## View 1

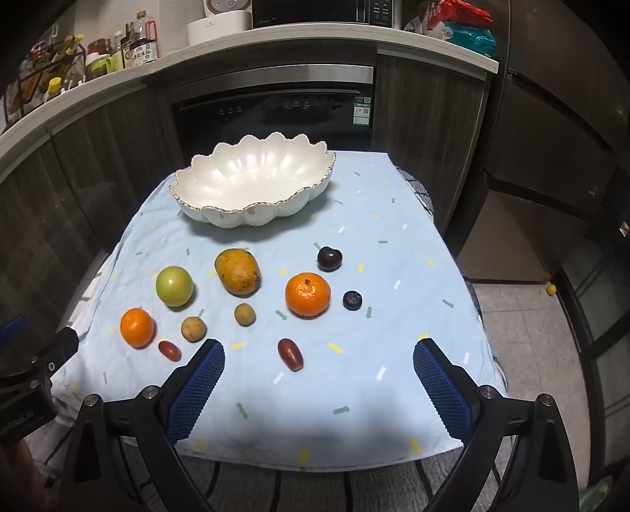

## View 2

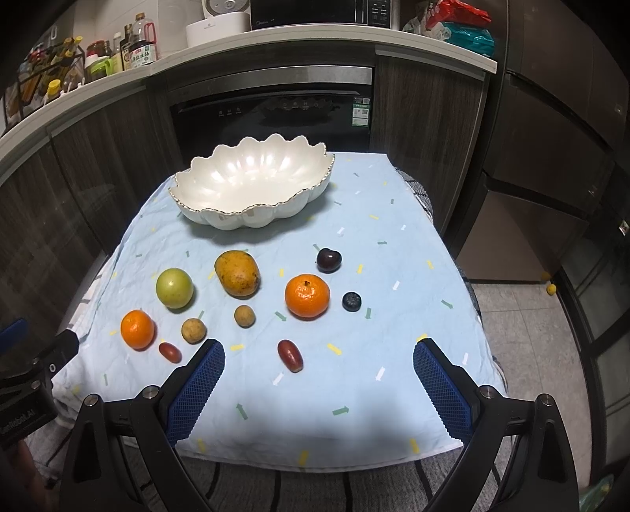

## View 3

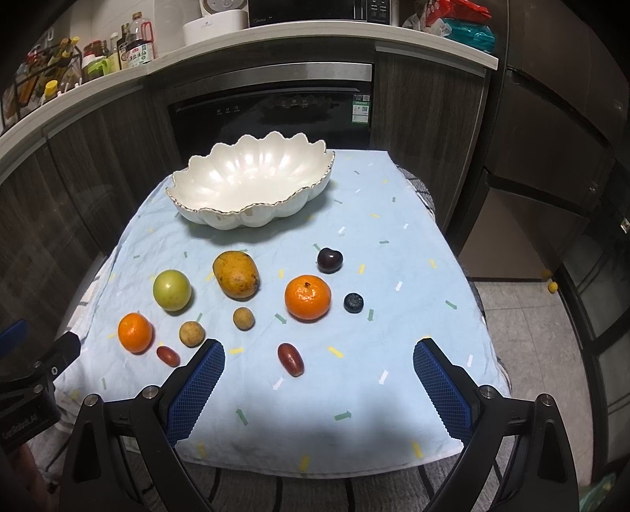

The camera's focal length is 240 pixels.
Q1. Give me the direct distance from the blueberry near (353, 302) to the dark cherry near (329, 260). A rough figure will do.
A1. 57 millimeters.

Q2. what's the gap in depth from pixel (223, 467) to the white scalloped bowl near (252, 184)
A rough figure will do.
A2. 278 millimeters.

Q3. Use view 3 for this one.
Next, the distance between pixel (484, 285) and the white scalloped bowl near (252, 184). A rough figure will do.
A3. 953 millimeters.

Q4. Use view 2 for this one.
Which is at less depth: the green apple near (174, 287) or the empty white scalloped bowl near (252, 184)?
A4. The green apple.

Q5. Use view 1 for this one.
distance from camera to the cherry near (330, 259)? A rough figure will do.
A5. 285 millimeters.

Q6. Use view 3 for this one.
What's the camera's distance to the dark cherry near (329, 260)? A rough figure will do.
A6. 278 millimeters.

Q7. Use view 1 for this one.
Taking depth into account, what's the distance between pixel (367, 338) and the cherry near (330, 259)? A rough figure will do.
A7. 101 millimeters.

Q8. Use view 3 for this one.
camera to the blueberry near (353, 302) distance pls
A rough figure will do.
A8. 249 millimeters.

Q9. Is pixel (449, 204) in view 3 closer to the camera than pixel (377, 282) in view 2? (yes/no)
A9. No.

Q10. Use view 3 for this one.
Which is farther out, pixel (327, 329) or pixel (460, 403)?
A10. Pixel (327, 329).

